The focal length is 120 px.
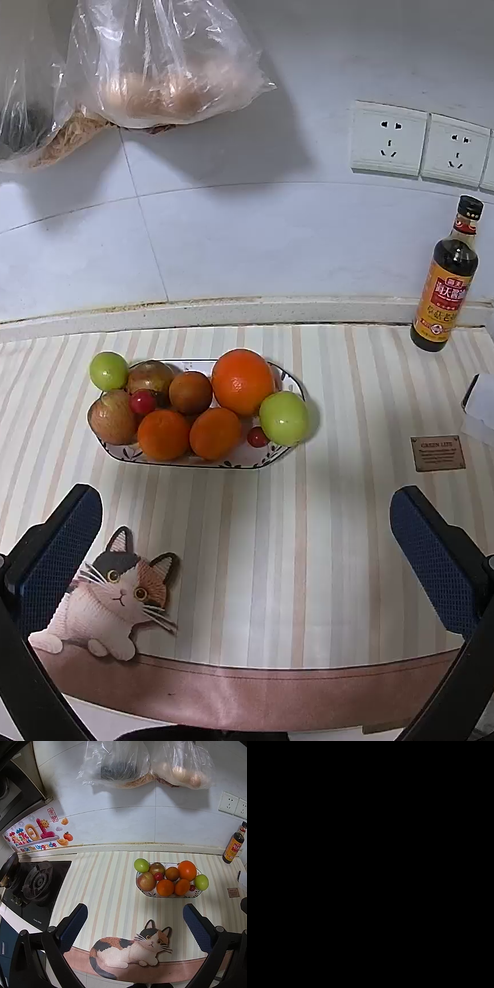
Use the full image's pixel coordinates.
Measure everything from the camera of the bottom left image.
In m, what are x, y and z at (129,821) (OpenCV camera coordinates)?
(0.022, -0.175, 0.453)

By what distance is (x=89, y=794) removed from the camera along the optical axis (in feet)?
1.214

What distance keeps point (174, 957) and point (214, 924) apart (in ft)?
0.625

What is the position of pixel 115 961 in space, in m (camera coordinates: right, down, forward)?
(-0.036, 0.307, 0.277)

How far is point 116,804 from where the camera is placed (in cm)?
39.9

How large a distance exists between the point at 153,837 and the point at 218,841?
0.333 m

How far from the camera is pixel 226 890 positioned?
347 mm

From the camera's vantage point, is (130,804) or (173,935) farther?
(130,804)

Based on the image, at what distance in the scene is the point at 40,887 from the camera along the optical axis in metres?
0.487

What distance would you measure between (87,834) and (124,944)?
49.3 centimetres

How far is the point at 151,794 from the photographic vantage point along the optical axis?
0.343 metres

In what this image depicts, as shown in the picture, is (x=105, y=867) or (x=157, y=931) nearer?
(x=157, y=931)

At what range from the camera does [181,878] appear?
386 mm

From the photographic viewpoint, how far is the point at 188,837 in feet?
1.494

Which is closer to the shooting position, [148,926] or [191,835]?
[148,926]

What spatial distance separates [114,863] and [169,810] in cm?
32.7

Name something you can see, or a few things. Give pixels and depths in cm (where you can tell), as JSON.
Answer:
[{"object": "largest", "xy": [187, 871], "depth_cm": 36.8}, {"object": "gas stove", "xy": [37, 881], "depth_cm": 52.2}, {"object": "pan", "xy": [7, 871]}, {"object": "patterned white dish", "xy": [197, 892], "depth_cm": 35.7}]

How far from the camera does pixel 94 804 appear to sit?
40.4 cm
